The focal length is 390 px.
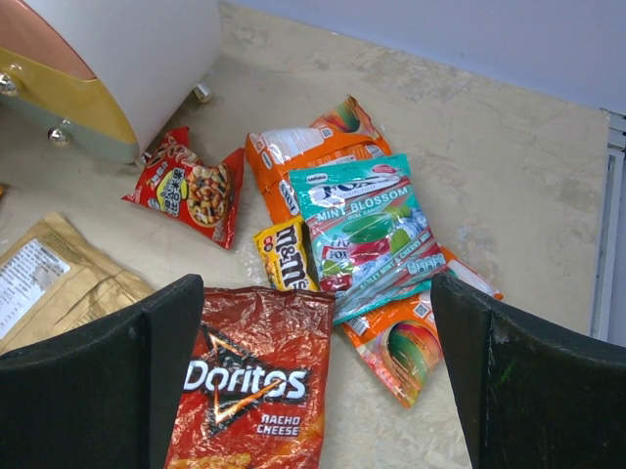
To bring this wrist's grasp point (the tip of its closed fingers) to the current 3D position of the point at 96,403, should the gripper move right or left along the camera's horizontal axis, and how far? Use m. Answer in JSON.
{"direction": "left", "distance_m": 0.045}

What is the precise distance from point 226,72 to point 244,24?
0.100 meters

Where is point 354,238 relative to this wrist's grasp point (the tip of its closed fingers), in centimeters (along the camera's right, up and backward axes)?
(3.7, 1.7, -24.0)

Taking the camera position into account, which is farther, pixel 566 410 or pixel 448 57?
pixel 448 57

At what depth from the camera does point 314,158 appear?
442mm

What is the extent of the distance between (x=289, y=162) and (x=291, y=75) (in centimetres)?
17.3

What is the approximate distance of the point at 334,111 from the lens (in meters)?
0.481

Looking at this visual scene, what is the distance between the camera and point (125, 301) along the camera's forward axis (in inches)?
15.36

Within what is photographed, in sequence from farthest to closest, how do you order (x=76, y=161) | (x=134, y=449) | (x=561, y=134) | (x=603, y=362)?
1. (x=561, y=134)
2. (x=76, y=161)
3. (x=134, y=449)
4. (x=603, y=362)

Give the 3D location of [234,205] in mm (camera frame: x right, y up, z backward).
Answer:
(-96, 38, -432)

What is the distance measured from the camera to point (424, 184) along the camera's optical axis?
47.6cm

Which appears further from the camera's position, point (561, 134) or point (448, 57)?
point (448, 57)

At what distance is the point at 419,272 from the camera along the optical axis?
0.374m

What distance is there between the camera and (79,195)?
460mm

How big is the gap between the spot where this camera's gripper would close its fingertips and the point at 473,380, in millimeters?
65

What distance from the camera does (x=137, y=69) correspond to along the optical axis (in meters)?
0.335

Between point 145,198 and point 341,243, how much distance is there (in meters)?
0.224

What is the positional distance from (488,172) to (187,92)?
0.379m

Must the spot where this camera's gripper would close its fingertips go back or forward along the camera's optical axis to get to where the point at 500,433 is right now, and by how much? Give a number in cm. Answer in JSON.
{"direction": "back", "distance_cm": 5.6}

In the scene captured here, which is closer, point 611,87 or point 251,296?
point 251,296

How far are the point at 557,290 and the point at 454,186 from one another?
0.166 metres

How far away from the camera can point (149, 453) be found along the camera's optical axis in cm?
10.2

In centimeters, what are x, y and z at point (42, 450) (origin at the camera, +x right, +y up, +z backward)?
(-4.9, -3.7, -6.7)

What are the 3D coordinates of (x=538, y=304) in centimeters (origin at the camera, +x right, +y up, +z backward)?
(24.2, -7.2, -42.1)

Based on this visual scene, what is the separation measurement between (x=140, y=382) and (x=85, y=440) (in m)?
0.022

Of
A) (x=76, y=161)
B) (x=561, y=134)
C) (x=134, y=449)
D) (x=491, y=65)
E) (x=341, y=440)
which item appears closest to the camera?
(x=134, y=449)

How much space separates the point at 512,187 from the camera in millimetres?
477
